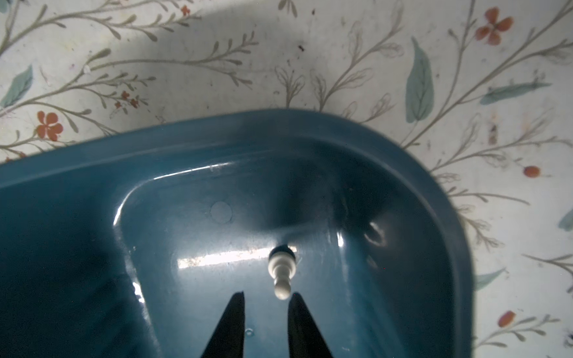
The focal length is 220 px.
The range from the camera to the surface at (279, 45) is one hundred four millimetres.
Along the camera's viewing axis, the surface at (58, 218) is eighty-nine millimetres out.
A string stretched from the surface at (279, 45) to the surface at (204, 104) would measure forty-five millimetres.
